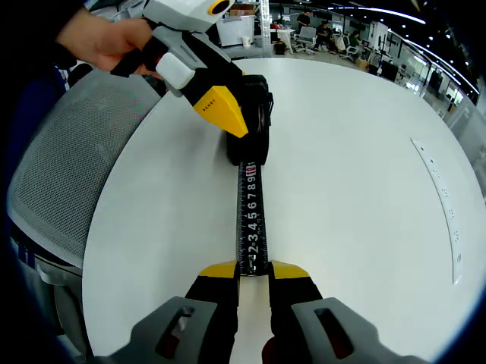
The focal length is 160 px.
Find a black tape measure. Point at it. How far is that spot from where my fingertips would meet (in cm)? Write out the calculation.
Where the fingertips would meet: pixel (254, 259), depth ≈ 12.5 cm
Black tape measure: pixel (252, 253), depth ≈ 11.1 cm
Forward = object depth - fingertip depth = 11.1 - 12.5 = -1.4 cm
Right of the fingertips ≈ -0.2 cm
Down from the fingertips ≈ -1.3 cm
Distance = √(forward² + right² + down²) = √((-1.4)² + (-0.2)² + (-1.3)²) = 1.9 cm
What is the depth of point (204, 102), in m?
0.117
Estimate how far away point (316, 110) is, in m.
0.228
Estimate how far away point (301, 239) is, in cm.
13.0
